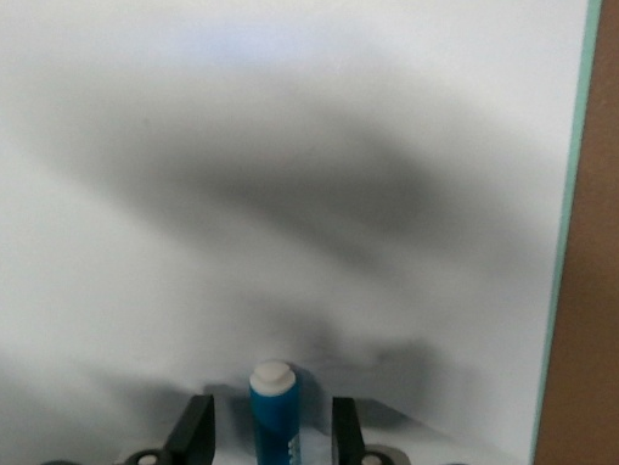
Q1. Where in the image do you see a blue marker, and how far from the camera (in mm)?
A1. (276, 448), 151 mm

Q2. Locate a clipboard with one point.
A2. No clipboard visible

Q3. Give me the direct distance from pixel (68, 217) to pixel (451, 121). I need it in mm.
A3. 124 mm

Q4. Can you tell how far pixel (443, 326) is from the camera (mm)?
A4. 154 mm

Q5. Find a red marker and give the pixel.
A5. Red marker not found

